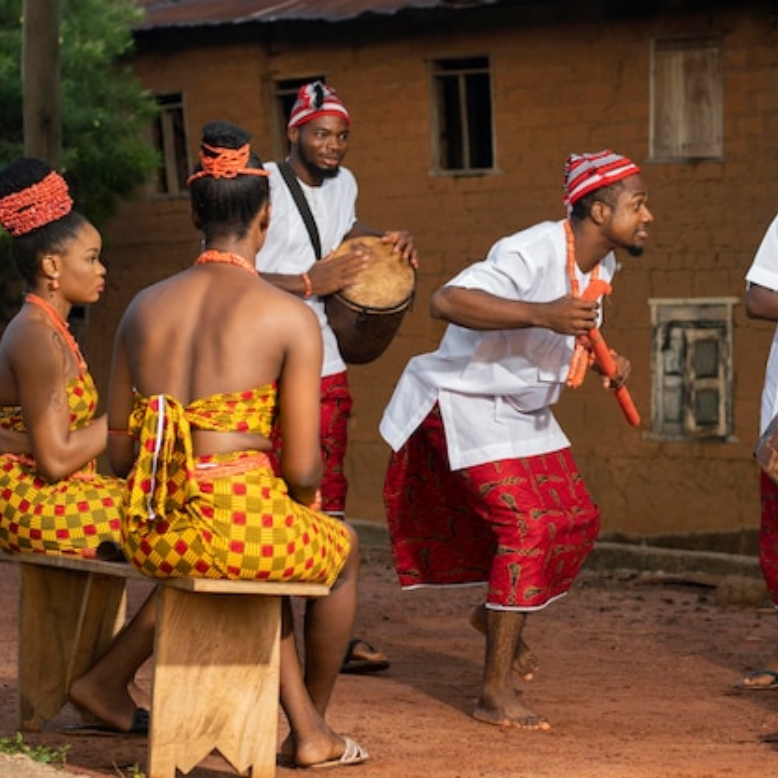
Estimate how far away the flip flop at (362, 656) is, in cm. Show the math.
Endpoints: (342, 664), (390, 664)
Actual size ≈ 19.0 cm
Size in pixels = 390 − 342 = 48 px
Focal length ≈ 2050 px
Depth = focal length × actual size / size in pixels = 2050 × 19.0 / 48 = 811.5 cm
